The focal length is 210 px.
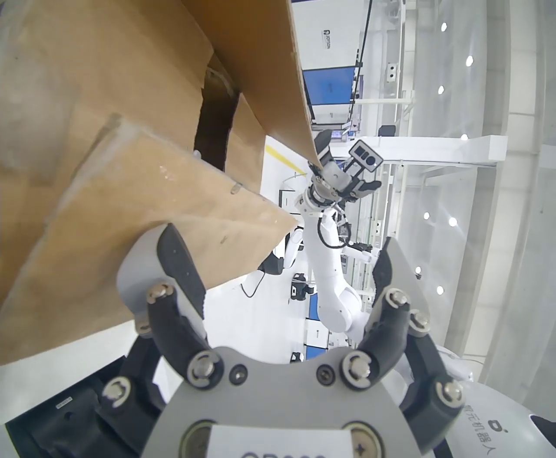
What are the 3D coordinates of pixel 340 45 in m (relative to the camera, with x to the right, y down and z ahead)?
(0.796, -2.573, 2.774)

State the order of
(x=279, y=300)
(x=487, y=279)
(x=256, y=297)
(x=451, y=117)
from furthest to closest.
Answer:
(x=451, y=117) → (x=487, y=279) → (x=279, y=300) → (x=256, y=297)

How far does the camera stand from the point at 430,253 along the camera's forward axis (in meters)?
7.033

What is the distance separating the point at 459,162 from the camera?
17.548ft

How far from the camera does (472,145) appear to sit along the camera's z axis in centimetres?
500.5

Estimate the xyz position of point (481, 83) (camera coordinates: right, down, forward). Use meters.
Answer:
(5.393, -3.994, 5.070)

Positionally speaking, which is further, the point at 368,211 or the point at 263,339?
the point at 368,211

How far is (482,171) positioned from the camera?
17.616ft

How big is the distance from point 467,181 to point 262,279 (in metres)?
6.688

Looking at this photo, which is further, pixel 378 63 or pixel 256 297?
pixel 378 63

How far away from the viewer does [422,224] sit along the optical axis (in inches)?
288.43

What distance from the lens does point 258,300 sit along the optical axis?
280.1cm

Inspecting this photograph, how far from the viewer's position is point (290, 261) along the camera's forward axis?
94.20 inches

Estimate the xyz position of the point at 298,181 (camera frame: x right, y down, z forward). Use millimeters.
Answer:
(342, -1047, 4608)

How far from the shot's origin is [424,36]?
5.912 m

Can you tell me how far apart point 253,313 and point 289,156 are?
2.722 m

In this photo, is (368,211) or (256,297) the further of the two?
(368,211)

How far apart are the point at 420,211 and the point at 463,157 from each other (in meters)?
2.422

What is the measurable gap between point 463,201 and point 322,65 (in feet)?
18.735

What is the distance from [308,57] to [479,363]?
26.686 feet

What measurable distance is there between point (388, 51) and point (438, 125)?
2792mm

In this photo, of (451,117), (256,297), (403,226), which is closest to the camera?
(256,297)

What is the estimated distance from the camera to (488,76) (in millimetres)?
4885
